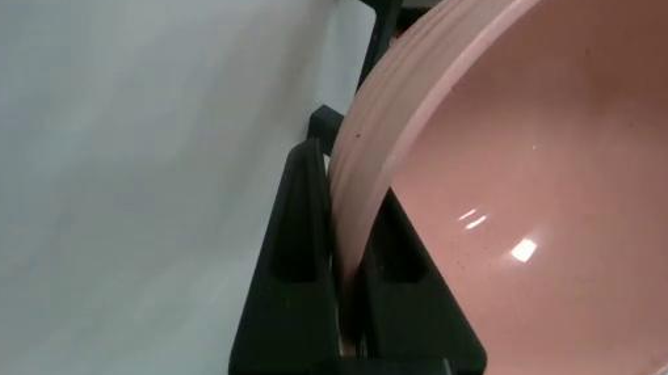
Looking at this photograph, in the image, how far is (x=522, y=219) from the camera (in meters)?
0.17

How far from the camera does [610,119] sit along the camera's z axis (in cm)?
15.4

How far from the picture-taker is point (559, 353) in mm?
166

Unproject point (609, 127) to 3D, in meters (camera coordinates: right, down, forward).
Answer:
(0.096, -0.021, 0.156)

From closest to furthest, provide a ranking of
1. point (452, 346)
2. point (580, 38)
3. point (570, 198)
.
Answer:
point (452, 346) → point (580, 38) → point (570, 198)

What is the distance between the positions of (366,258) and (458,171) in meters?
0.08

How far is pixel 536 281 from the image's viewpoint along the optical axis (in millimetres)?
172

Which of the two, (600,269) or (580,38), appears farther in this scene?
(600,269)

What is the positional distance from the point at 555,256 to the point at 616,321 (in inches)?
1.20

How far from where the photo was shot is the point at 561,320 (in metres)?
0.17

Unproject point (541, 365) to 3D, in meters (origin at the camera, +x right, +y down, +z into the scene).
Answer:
(0.076, 0.066, 0.164)

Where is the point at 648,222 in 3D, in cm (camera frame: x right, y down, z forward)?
(11.3, 1.2, 16.2)

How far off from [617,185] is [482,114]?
61 millimetres

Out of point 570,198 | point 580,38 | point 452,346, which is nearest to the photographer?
point 452,346

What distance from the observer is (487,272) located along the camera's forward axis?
0.17 meters

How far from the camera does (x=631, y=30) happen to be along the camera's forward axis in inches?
5.07

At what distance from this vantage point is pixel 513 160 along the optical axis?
0.16 meters

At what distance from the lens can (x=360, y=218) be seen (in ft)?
0.27

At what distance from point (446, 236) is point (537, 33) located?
2.89 inches

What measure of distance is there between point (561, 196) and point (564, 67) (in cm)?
5.2

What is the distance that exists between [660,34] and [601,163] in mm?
49

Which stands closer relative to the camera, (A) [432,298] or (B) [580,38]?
(A) [432,298]
